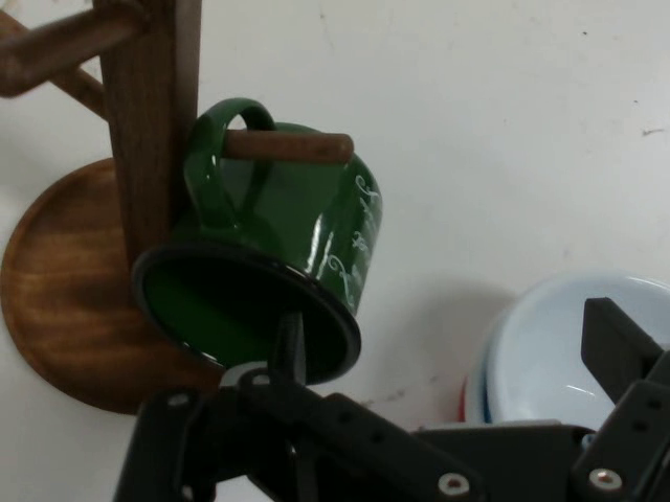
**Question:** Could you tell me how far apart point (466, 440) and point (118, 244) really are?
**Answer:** 24.0 cm

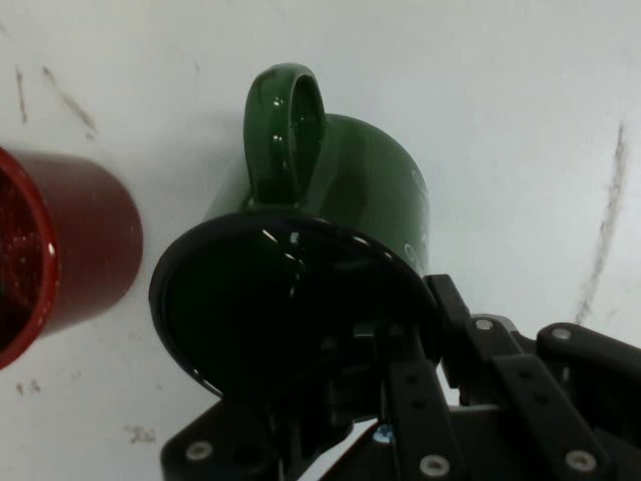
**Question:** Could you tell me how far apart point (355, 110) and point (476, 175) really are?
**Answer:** 6.5 cm

